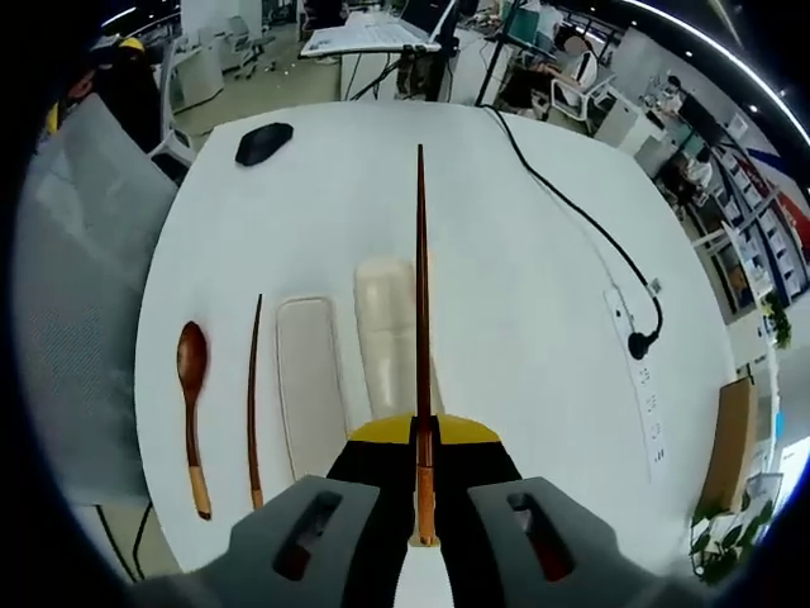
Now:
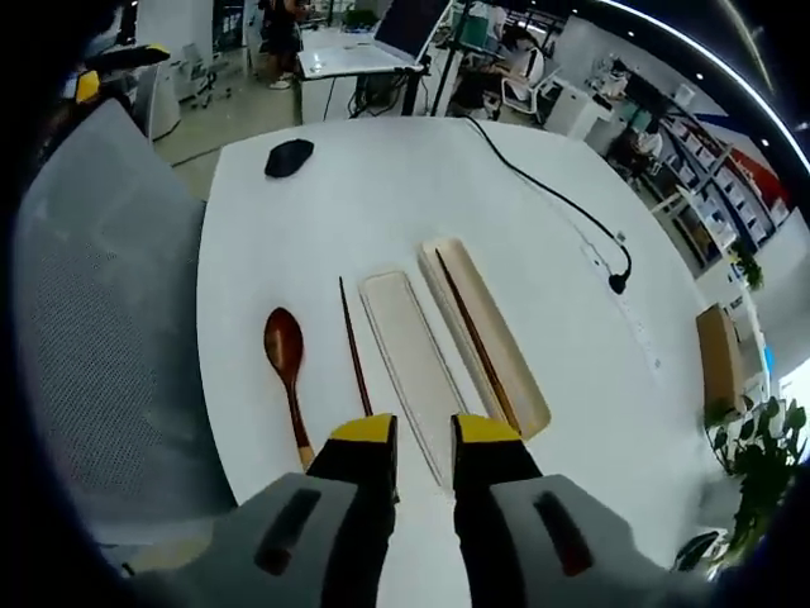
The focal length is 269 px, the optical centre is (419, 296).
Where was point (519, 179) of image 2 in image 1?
[539, 187]
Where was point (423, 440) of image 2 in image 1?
hidden
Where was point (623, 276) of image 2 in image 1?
[648, 338]
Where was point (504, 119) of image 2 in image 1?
[551, 122]
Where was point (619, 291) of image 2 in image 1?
[638, 356]
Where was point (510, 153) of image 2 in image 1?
[536, 157]
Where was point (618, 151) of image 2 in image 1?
[666, 174]
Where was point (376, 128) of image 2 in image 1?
[375, 112]
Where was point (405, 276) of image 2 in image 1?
[330, 305]
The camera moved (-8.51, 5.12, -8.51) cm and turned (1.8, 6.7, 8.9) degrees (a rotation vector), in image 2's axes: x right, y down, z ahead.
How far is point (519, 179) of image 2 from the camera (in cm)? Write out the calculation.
In image 1: (539, 187)
Lens distortion: too large to triangulate
Depth by eye: about 48.3 cm
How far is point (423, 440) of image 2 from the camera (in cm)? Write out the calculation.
In image 1: hidden, so can't triangulate
Depth by eye: about 22.3 cm
